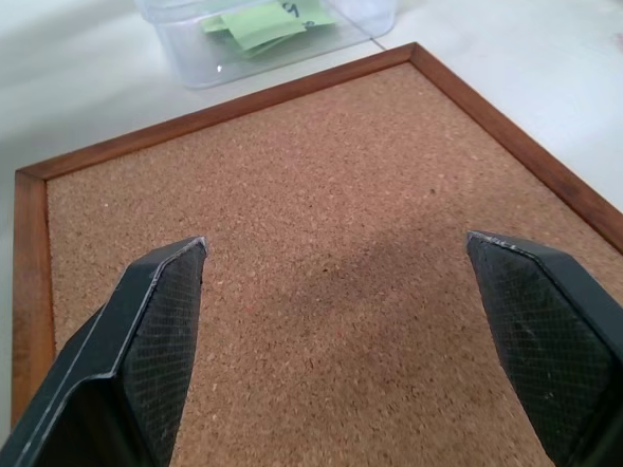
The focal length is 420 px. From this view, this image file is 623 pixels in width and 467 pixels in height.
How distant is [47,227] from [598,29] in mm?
435

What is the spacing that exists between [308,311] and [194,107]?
0.196 m

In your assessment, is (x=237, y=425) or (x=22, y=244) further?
(x=22, y=244)

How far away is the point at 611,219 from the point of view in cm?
21.1

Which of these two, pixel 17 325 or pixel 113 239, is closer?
pixel 17 325

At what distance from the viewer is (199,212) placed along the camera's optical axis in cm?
23.1

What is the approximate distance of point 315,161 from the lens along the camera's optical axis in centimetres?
25.1

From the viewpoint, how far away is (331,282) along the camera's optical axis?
0.199m

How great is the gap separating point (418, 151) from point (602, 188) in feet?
0.344

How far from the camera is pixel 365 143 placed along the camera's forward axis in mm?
258

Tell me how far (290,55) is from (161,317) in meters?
0.310

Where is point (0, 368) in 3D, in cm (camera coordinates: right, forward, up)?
(-14.8, 19.0, -6.4)

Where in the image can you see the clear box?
(207, 66)

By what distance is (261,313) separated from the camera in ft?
0.628

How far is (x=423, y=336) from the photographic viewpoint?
18.1 centimetres

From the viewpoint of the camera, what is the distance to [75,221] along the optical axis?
23.3cm

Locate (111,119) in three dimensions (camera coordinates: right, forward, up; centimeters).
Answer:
(-15.1, 30.6, 8.6)

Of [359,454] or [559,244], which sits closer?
[359,454]
